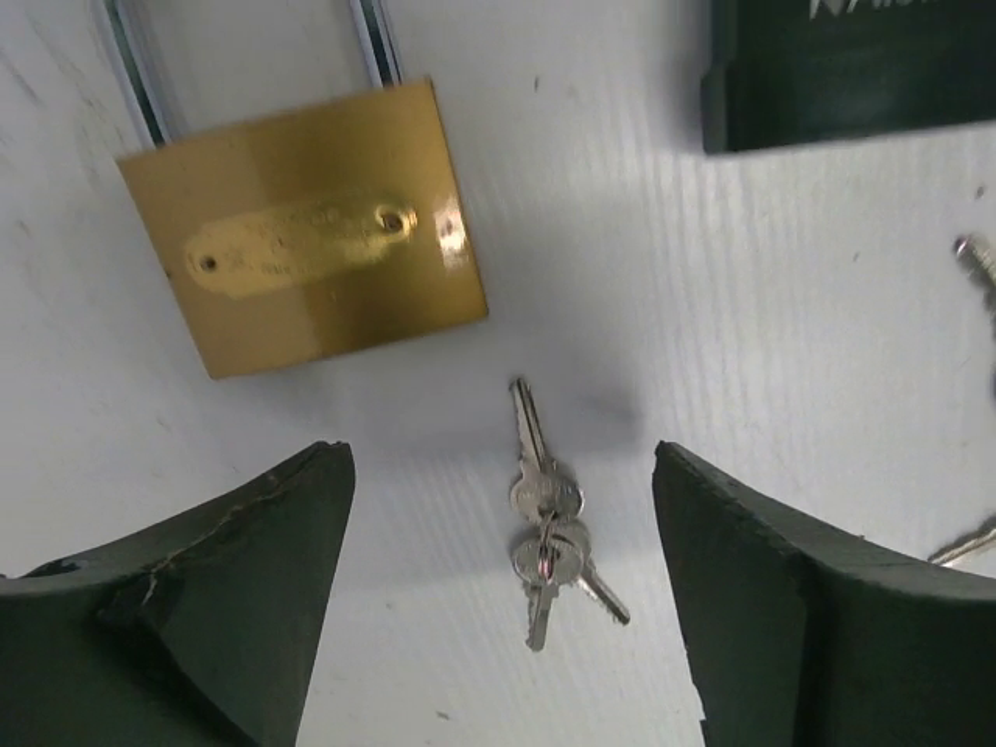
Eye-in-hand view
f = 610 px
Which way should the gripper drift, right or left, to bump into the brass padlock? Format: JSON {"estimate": "left"}
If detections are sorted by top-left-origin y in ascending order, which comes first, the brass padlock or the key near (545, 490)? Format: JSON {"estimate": "the brass padlock"}
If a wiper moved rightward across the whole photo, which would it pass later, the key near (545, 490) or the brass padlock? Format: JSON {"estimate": "the key"}
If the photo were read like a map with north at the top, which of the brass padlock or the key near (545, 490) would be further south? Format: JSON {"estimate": "the key"}
